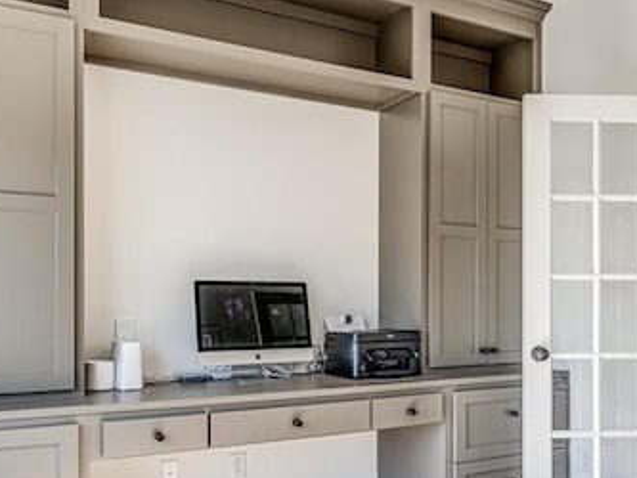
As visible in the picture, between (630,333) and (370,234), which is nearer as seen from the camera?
(630,333)

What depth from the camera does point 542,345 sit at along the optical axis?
286 centimetres

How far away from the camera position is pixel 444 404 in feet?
9.51

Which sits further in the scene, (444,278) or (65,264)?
(444,278)

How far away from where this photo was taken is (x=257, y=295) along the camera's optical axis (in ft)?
9.94

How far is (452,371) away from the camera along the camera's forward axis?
10.3 ft

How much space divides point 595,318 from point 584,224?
1.43 feet

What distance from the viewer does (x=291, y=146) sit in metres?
3.36

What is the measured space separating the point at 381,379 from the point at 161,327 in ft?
3.48

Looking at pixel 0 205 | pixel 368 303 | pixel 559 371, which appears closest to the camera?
pixel 0 205

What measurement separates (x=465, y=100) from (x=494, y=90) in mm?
690

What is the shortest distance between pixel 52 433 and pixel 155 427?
359 mm

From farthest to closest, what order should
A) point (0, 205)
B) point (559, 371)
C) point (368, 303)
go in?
point (368, 303) > point (559, 371) > point (0, 205)

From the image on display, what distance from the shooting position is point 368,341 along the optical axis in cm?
295

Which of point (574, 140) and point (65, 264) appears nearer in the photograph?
point (65, 264)

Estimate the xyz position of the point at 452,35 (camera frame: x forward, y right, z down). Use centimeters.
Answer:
(375, 75, -113)

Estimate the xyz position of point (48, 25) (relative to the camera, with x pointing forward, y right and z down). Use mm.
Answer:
(2464, -1010, -783)

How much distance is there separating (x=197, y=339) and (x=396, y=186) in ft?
4.41

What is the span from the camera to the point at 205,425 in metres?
2.35

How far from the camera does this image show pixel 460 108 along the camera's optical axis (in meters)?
3.36

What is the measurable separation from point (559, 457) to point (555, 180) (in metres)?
1.28

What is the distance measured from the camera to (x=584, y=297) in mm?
2916

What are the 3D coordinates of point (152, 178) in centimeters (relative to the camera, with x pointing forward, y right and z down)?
(299, -78, -27)
